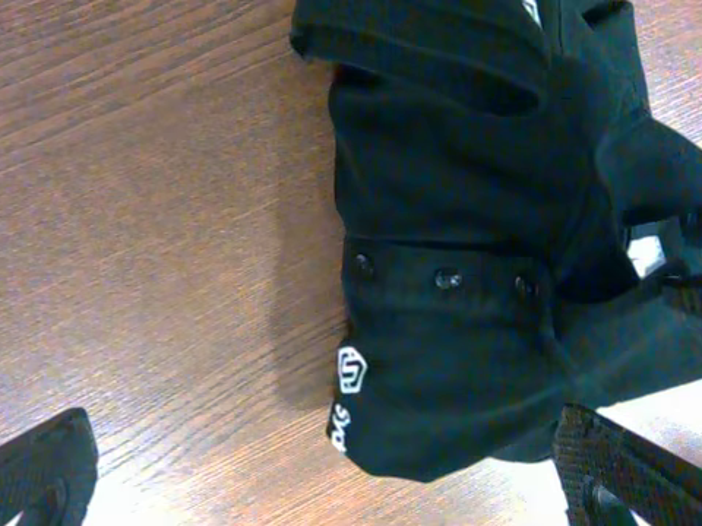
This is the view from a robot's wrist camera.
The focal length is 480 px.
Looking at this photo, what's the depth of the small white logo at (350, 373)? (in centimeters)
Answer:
22.8 cm
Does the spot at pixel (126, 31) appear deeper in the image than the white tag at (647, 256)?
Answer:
No
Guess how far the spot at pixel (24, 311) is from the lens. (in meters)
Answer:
0.214 m
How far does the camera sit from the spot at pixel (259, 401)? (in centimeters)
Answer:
25.7 cm
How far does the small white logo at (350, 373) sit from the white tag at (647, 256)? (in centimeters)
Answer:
18.0 cm
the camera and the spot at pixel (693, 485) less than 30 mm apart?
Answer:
No
